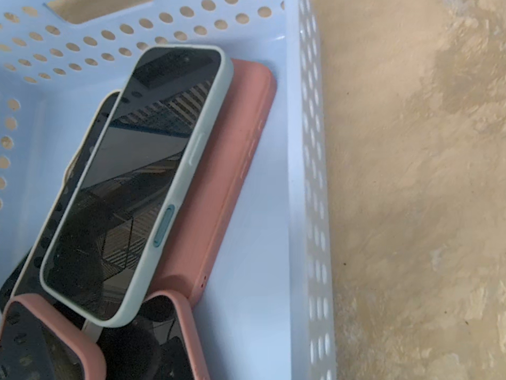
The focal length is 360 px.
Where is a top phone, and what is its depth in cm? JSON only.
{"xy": [104, 252], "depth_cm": 20.0}
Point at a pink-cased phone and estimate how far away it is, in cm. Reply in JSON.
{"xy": [200, 223], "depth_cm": 21.4}
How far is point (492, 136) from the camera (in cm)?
18.5
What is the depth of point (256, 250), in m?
0.209
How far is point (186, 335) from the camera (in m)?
0.188
